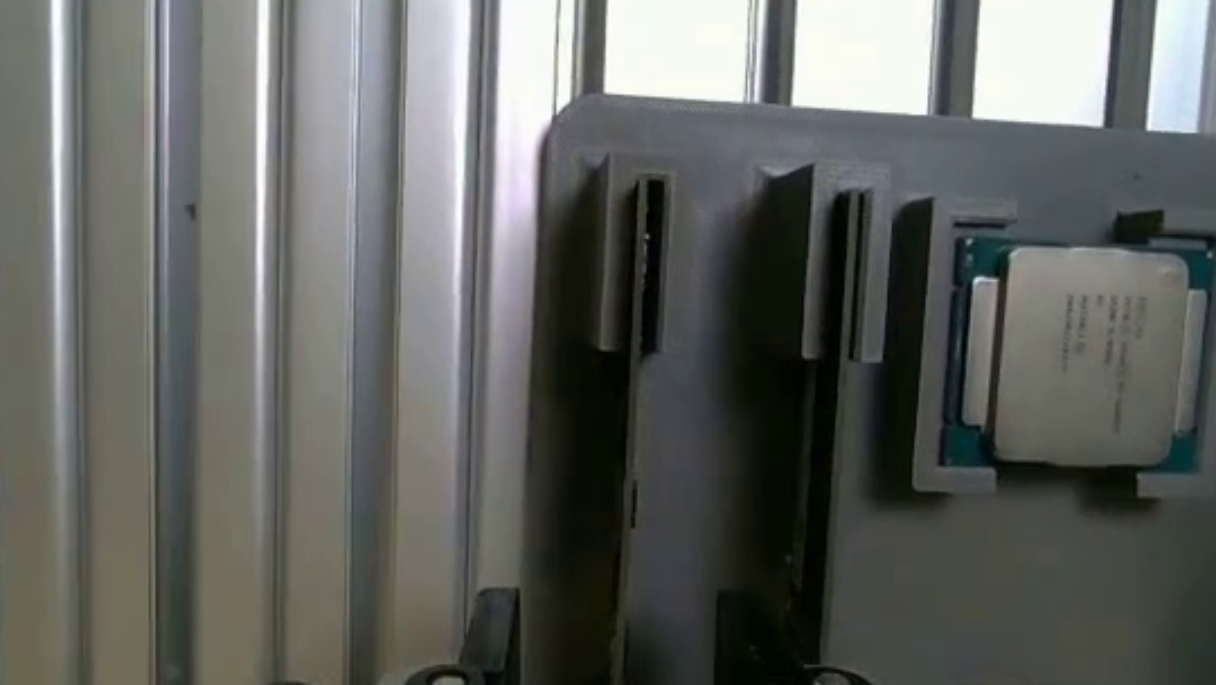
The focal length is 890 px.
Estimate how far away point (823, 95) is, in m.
0.186
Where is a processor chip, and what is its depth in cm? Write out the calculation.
Position in the image: (1088, 372)
Edges: (1081, 464), (1097, 248)
Span in the image = √((1097 - 1081)² + (464 - 248)²) = 217 px
Actual span ≈ 4.2 cm
Depth = focal length × actual span / span in the image = 890 × 4.2 / 217 = 17.2 cm
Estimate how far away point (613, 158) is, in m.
0.156
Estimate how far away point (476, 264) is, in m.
0.185
